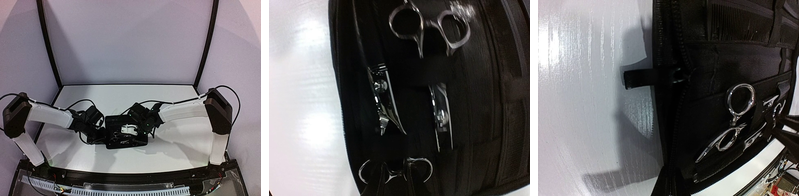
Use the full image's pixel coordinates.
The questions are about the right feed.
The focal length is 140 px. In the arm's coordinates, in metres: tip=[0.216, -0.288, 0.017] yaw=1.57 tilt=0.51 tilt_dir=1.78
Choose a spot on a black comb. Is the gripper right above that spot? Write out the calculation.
Black comb: pixel (740, 22)
Spot straight below the gripper: (666, 170)
Error right in the picture ≈ 0.043 m
Error up in the picture ≈ 0.101 m
Picture right, in the arm's axes = (cos(yaw), sin(yaw)) = (cos(1.57), sin(1.57)) = (0.001, 1.000)
Picture up, in the arm's axes = (-sin(yaw), cos(yaw)) = (-1.000, 0.001)
Move = error right · picture right + error up · picture up = 0.043 · (0.001, 1.000) + 0.101 · (-1.000, 0.001) = (-0.101, 0.043) m
Target = tip + move = (0.216, -0.288) + (-0.101, 0.043) = (0.115, -0.245) m
Distance to move = √((-0.101)² + 0.043²) = 0.110 m
Lined up (within 0.02 m)? 0.110 ≥ 0.02, so no
